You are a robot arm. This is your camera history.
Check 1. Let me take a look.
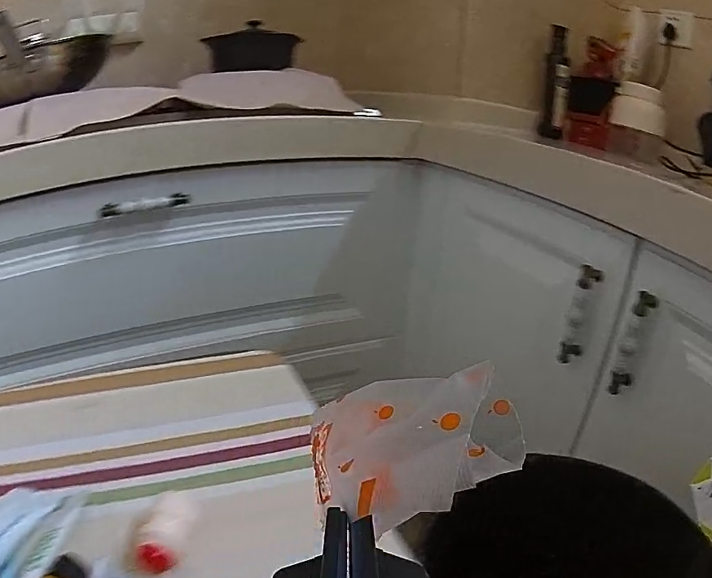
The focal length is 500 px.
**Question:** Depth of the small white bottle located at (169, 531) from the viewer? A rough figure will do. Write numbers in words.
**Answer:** twenty-one centimetres

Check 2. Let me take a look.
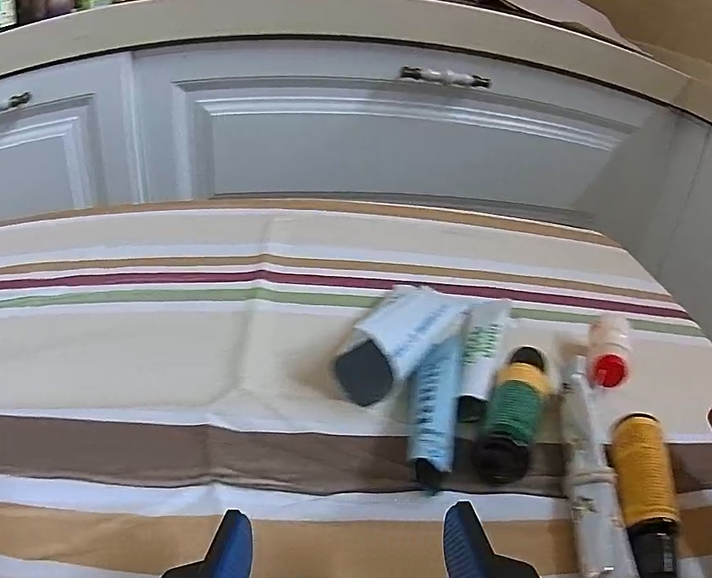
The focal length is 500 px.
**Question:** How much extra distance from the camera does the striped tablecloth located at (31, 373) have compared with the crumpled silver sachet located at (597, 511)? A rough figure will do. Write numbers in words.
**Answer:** five centimetres

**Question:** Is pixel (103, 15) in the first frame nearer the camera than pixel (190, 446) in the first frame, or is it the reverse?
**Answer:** pixel (190, 446) in the first frame

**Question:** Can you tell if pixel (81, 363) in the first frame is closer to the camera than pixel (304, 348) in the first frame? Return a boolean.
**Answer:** true

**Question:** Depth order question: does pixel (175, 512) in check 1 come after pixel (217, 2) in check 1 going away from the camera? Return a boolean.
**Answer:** false

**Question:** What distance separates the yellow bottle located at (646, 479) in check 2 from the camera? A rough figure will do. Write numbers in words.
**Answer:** fifteen centimetres

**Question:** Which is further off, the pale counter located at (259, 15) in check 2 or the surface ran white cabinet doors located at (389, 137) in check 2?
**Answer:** the surface ran white cabinet doors

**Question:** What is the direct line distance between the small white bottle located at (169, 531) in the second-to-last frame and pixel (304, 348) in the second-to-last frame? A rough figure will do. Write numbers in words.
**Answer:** sixty-one centimetres

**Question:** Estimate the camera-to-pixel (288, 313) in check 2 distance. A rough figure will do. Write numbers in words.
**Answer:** twenty-five centimetres

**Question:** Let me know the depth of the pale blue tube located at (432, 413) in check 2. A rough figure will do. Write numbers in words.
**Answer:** seventeen centimetres

